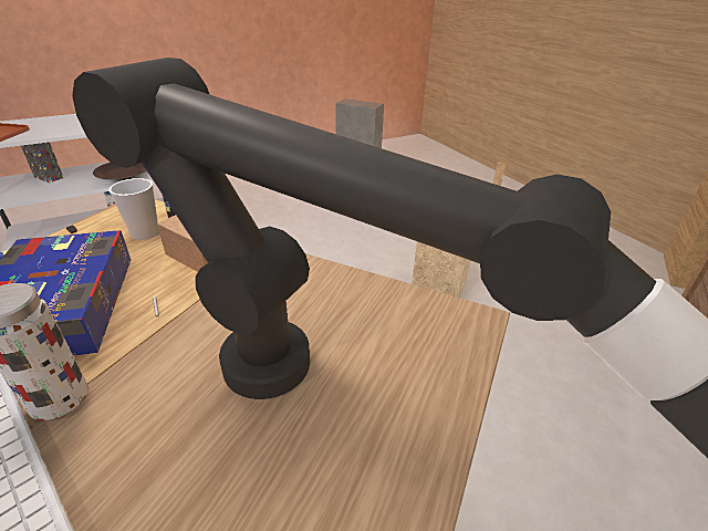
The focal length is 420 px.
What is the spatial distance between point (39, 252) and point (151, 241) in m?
0.18

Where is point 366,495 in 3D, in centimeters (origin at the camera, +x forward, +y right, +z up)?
(42.0, 1.3, -22.7)

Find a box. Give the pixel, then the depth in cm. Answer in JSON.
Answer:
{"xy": [72, 280], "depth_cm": 59.2}

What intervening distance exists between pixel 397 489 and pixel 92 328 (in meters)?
0.43

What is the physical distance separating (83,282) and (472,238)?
537 mm

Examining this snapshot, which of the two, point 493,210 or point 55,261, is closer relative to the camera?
point 493,210

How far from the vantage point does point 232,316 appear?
1.468 ft

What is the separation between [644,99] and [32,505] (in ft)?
9.74

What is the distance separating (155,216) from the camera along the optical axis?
796mm

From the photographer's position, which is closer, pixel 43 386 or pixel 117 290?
pixel 43 386

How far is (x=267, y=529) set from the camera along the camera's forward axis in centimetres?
39.2

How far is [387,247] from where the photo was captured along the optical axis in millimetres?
2476

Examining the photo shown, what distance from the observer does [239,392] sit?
19.93 inches

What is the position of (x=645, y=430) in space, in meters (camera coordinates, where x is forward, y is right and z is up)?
(1.506, 1.035, -0.587)

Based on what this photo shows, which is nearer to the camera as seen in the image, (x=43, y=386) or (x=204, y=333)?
(x=43, y=386)

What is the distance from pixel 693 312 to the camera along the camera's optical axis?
29.3cm

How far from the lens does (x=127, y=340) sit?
584 millimetres

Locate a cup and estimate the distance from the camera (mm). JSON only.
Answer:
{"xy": [136, 207], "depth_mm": 754}

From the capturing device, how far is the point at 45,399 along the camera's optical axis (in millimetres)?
458
